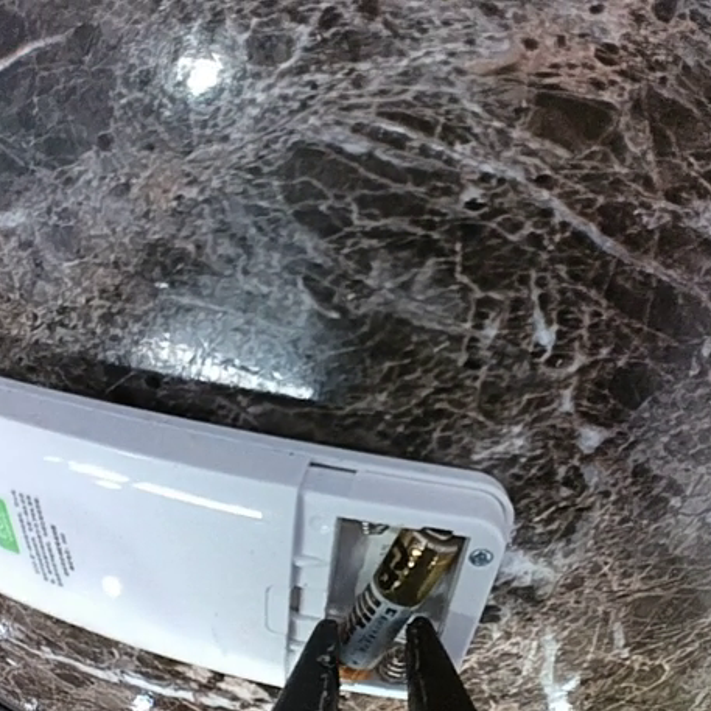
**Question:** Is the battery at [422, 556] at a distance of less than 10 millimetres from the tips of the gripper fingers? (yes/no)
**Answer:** no

